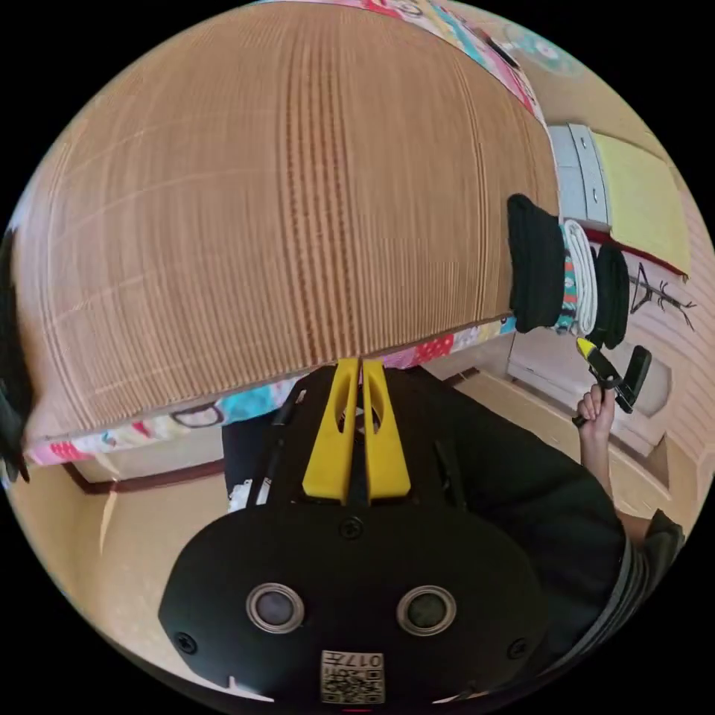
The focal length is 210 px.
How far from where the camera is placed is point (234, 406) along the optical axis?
7.39 inches

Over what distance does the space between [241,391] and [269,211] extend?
0.169 metres

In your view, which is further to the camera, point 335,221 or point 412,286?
point 412,286

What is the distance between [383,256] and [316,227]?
0.077m

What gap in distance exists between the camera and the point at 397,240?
8.17 inches

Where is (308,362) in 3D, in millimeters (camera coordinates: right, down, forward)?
(-56, -2, 213)

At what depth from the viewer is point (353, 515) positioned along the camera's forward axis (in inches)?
1.92

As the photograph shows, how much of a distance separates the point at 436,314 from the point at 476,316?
11.4 cm

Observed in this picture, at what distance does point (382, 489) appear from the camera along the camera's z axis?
0.199ft

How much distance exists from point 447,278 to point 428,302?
0.162 ft

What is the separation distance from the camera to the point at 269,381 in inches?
7.81

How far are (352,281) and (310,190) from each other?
98 millimetres

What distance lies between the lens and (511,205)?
0.271 metres

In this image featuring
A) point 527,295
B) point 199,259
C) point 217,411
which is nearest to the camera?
point 199,259

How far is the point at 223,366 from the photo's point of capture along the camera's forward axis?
0.171 meters

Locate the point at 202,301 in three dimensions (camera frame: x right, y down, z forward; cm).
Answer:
(-13.5, -5.3, 14.1)

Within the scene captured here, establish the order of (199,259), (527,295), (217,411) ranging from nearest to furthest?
(199,259) < (217,411) < (527,295)

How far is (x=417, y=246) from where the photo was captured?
8.77 inches

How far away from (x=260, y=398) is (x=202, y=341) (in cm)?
8.1

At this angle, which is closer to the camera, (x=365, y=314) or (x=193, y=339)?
(x=193, y=339)

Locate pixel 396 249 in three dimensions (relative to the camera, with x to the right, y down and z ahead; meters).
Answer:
(0.038, -0.129, 0.211)

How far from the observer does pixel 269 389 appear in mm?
200

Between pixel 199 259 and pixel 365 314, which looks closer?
pixel 199 259
